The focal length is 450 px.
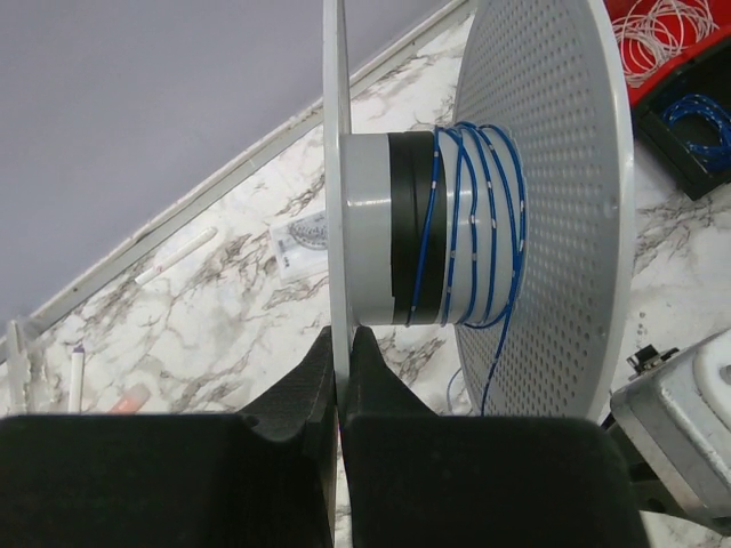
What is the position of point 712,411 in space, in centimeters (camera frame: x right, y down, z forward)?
(9.3, 3.6, 12.0)

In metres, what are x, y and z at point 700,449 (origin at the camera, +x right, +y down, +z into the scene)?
(0.090, 0.046, 0.120)

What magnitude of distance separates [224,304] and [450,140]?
0.457m

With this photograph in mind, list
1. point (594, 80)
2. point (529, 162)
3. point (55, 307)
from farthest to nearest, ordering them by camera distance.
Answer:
point (55, 307) > point (529, 162) > point (594, 80)

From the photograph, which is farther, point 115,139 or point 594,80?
point 115,139

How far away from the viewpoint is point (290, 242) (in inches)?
22.14

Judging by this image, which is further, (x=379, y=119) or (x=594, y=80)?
(x=379, y=119)

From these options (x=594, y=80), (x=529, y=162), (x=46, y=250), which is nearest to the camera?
(x=594, y=80)

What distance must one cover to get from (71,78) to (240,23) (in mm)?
172

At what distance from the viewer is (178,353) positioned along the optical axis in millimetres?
556

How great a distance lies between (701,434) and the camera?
0.119 metres

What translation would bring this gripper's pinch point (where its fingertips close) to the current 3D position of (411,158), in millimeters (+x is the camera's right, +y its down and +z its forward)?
(22, -62, 11)

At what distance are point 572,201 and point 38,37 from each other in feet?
1.464

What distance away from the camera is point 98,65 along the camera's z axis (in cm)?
41.2

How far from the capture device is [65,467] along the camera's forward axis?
1.21 inches

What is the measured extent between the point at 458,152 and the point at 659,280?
0.423 metres

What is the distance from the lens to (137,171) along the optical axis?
0.535m

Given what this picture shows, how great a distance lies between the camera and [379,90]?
0.596m

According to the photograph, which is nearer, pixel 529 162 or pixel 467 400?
pixel 529 162

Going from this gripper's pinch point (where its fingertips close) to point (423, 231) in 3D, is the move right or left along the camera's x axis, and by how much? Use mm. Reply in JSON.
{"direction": "right", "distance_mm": 25}

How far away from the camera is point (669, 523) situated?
42.1cm

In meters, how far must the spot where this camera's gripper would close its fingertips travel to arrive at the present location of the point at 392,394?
0.063

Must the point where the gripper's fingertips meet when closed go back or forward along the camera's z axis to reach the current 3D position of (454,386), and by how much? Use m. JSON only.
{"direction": "forward", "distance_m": 0.338}

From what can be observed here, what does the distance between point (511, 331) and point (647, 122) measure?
1.434 ft

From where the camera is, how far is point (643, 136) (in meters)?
0.489

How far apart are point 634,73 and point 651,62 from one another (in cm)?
2.5

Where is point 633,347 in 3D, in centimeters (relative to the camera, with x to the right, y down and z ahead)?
(27.6, 7.1, 46.4)
